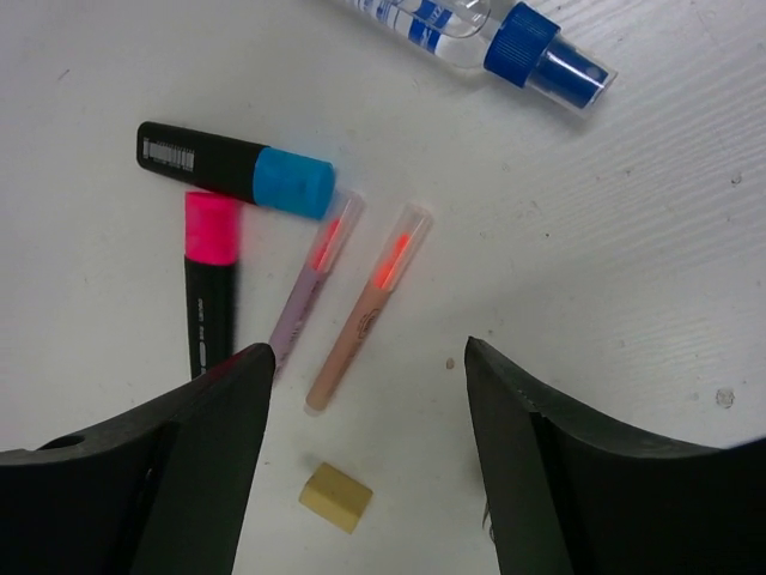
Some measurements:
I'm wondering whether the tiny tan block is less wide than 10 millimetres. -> no
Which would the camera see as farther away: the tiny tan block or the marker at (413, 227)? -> the tiny tan block
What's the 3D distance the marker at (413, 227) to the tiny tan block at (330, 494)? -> 140 millimetres
